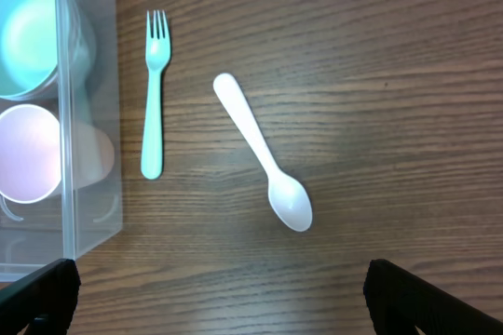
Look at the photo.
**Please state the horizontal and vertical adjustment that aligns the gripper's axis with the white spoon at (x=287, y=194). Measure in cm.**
6.1cm to the right, 6.3cm down

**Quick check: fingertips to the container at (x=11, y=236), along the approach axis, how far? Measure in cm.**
19.5cm

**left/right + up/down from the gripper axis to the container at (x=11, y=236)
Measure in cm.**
22.8cm to the left, 13.7cm down

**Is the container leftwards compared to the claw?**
Yep

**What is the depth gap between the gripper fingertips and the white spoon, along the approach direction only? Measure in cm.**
16.2cm

